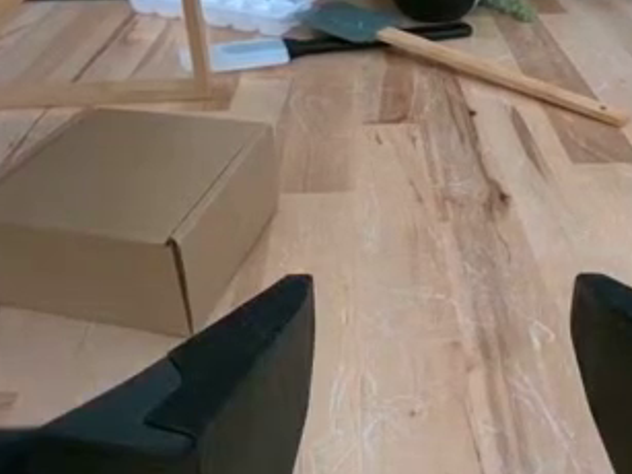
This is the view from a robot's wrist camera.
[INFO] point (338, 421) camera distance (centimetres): 27
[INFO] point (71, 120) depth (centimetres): 37
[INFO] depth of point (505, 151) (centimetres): 42
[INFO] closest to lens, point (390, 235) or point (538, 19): point (390, 235)
